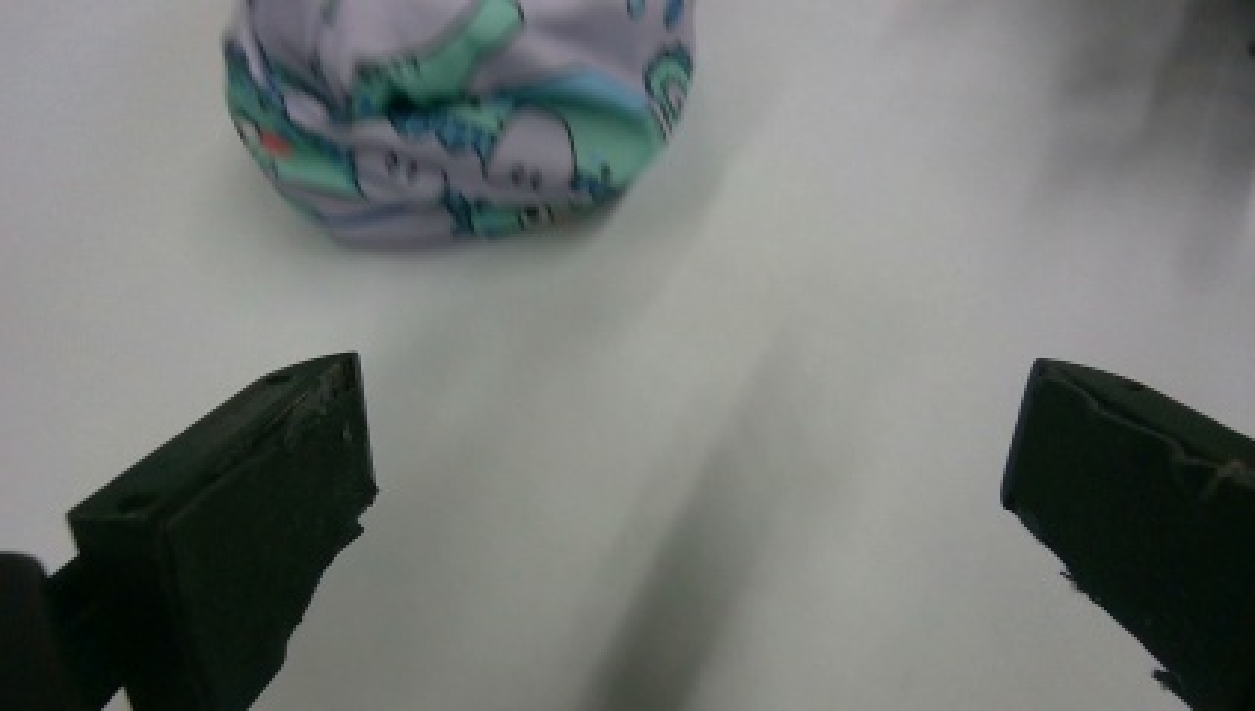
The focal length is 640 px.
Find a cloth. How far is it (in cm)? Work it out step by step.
Position in the image: (445, 119)
Edges: (235, 122), (676, 122)
Size in the image = 676 - 235 = 441 px
True size ≈ 10.9 cm
Depth = focal length · true size / size in the image = 640 · 10.9 / 441 = 15.8 cm
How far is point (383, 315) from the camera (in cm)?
18.7
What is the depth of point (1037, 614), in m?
0.163
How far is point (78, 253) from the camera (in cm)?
19.1
